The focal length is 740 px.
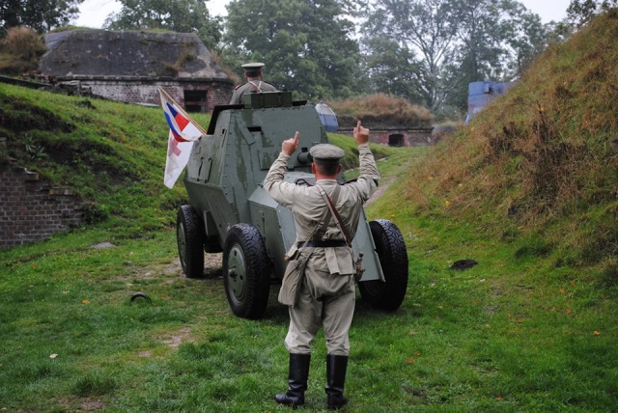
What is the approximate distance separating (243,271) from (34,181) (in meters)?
9.92

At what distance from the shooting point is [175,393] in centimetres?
593

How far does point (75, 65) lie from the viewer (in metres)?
34.9

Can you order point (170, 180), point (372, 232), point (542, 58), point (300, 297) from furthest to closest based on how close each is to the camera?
1. point (542, 58)
2. point (170, 180)
3. point (372, 232)
4. point (300, 297)

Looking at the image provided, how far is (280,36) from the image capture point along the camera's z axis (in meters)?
52.3

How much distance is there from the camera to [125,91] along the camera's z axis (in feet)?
115

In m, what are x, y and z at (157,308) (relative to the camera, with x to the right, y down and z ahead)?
(-1.83, 1.23, 8.90)

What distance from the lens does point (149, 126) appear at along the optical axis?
2442 cm

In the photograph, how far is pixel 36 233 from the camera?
16.3 metres

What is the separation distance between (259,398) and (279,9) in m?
51.4

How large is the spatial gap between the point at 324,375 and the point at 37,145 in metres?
14.0

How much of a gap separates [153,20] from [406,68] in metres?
27.6

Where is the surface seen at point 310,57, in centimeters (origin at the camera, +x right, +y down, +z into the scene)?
(11, -1112, 5481)

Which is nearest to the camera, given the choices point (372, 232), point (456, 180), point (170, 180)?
point (372, 232)

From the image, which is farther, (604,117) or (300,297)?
(604,117)

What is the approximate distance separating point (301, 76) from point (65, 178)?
35572 mm

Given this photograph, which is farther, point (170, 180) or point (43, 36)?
point (43, 36)

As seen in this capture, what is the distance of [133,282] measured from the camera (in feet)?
36.1

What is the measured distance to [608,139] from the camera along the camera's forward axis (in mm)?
11164

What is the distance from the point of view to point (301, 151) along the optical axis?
941cm

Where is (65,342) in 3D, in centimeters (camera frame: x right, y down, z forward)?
(-248, 138, 749)

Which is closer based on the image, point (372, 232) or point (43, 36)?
point (372, 232)

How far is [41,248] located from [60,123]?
18.3 ft
